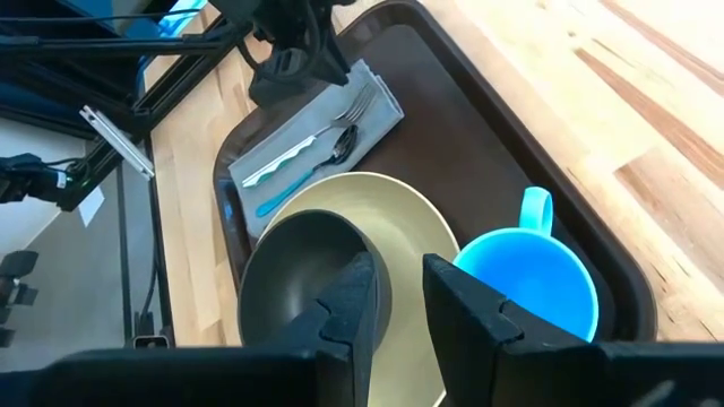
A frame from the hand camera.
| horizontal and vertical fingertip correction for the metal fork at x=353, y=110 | 1.1 inches left / 0.3 inches up. |
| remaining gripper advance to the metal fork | 13.9 inches. |
